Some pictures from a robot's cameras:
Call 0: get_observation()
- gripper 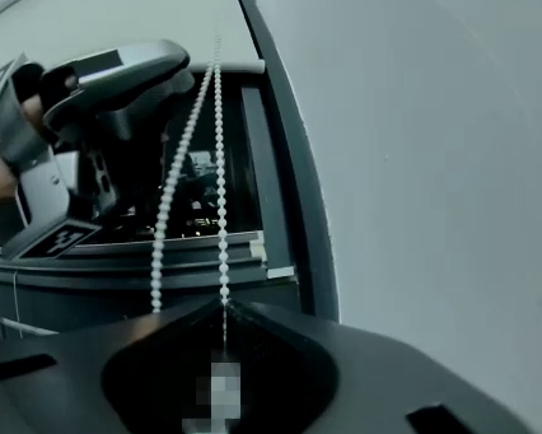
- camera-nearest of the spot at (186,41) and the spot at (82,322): the spot at (82,322)
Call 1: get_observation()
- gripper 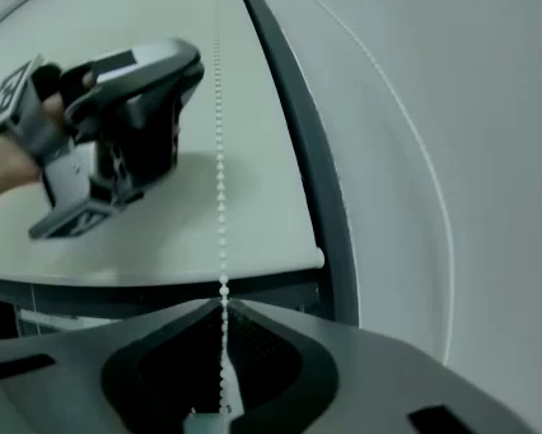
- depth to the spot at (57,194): 7.5 cm
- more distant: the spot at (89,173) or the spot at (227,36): the spot at (227,36)
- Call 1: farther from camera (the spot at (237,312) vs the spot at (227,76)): the spot at (227,76)
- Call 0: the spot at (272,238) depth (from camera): 23.0 cm
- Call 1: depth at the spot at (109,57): 7.8 cm
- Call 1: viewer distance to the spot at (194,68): 12.3 cm
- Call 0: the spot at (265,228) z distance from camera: 23.0 cm
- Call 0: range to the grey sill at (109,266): 17.9 cm
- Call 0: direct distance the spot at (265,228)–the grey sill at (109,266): 20.1 cm
